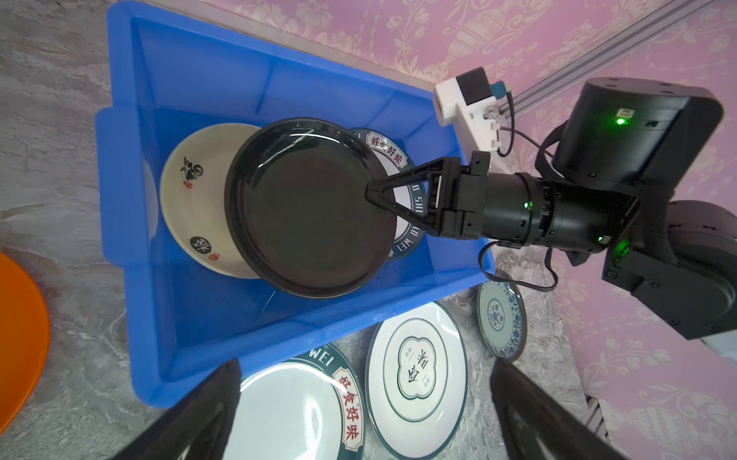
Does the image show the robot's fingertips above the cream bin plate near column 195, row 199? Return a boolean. false
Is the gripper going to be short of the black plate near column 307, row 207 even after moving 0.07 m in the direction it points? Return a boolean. true
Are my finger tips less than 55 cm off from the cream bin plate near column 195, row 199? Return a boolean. true
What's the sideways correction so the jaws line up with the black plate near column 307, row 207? left by 5.0 cm
